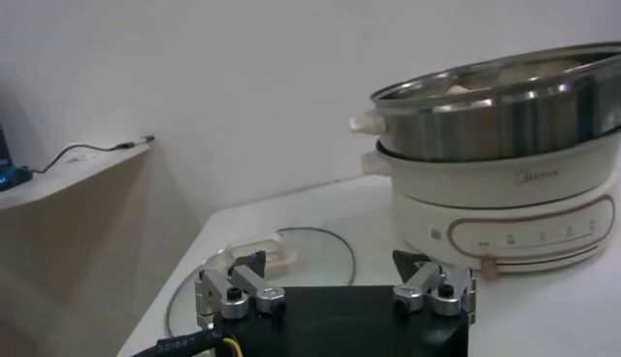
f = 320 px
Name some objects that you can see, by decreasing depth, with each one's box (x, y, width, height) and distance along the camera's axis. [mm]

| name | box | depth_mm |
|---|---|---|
| white electric cooker | [350, 44, 271, 233] | 308 |
| stainless steel steamer pot | [350, 43, 271, 119] | 289 |

